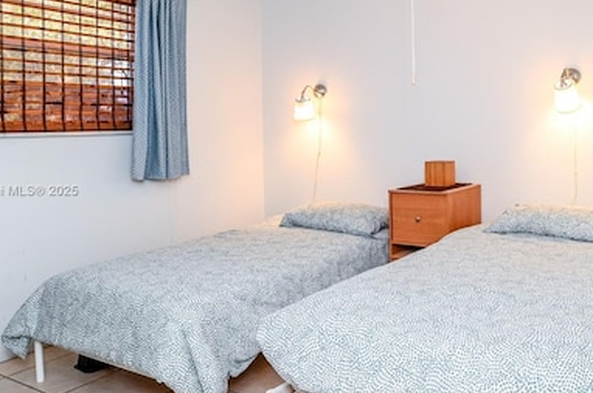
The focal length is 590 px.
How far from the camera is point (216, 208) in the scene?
168 inches

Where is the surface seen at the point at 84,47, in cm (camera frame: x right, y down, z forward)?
(-115, -82, 342)

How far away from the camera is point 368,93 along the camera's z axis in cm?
402

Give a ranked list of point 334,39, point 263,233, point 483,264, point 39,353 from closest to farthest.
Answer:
point 483,264
point 39,353
point 263,233
point 334,39

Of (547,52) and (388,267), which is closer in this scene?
(388,267)

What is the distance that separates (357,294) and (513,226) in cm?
129

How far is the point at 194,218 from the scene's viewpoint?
4102mm

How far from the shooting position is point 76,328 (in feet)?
8.58

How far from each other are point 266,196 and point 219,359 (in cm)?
244

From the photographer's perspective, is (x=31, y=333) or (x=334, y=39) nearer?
(x=31, y=333)

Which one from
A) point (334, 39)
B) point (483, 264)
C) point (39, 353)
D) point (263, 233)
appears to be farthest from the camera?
point (334, 39)

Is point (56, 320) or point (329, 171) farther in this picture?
point (329, 171)

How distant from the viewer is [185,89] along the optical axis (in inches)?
154

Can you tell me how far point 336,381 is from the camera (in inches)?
69.3

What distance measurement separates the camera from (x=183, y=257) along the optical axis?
2971 mm

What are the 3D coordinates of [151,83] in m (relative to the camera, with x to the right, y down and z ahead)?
(-0.85, -0.68, 3.66)

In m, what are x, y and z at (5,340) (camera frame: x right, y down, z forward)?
(-1.31, 0.66, 2.89)

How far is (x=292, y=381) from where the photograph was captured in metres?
1.88

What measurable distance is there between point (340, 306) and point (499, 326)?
20.7 inches

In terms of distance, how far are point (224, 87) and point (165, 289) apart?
213cm

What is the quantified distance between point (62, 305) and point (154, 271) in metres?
0.40

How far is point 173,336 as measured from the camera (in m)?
2.23

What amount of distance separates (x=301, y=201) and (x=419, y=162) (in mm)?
1009
